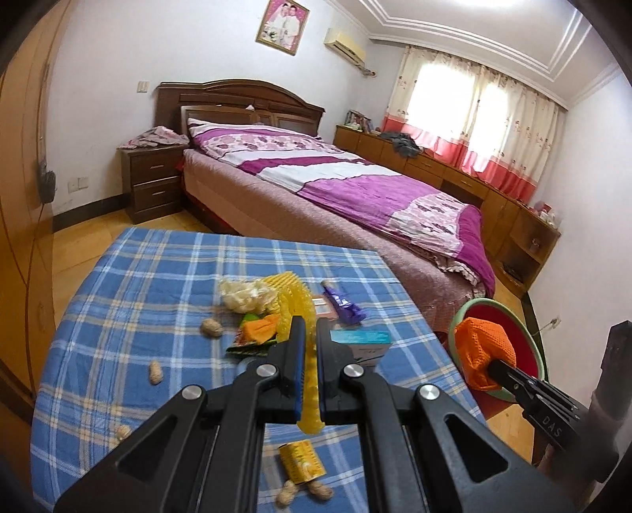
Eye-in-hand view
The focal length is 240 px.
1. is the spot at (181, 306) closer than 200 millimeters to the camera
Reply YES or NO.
NO
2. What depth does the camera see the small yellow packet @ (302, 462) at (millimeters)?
approx. 155 millimeters
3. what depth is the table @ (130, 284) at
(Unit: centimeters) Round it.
approx. 29 centimeters
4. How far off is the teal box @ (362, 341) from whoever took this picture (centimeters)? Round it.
approx. 26 centimeters
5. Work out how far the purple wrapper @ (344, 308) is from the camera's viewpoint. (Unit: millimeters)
approx. 343 millimeters
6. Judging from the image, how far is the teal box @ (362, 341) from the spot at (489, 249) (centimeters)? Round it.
approx. 297 centimeters
